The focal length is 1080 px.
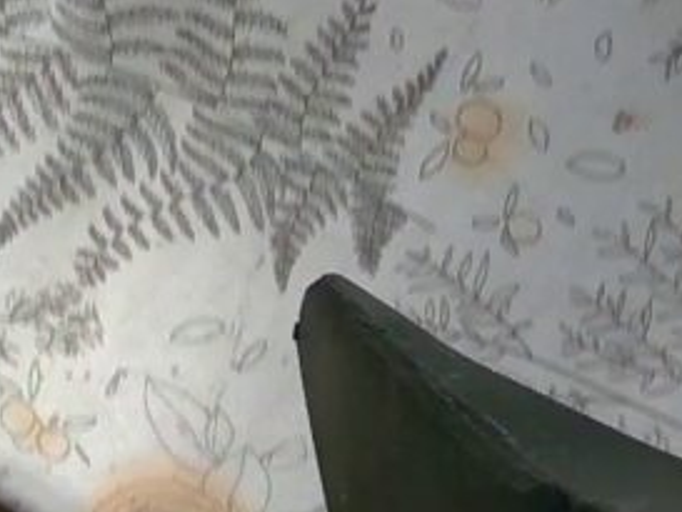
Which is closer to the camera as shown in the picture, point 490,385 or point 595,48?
point 490,385

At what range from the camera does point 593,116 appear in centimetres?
23.3

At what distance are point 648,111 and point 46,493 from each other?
0.16m

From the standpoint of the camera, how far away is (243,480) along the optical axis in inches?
10.05

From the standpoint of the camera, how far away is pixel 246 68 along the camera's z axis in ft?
0.76

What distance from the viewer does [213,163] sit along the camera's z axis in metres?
0.24

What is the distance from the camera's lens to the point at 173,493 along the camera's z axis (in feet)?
0.84

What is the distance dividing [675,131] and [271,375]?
0.10 m

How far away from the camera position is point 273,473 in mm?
254

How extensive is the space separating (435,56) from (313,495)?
4.02 inches

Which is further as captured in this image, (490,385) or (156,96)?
(156,96)

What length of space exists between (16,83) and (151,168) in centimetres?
3.6

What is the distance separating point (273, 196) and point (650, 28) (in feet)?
0.27

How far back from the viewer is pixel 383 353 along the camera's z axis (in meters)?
0.12

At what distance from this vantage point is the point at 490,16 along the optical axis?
22.8cm

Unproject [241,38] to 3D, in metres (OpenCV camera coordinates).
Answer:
(-0.021, -0.046, 0.230)

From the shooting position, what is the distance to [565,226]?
239 mm

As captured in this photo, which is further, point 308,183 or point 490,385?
point 308,183

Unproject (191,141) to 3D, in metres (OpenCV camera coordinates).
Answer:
(-0.033, -0.025, 0.235)

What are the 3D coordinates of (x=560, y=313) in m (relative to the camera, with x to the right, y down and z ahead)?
(0.044, 0.011, 0.243)
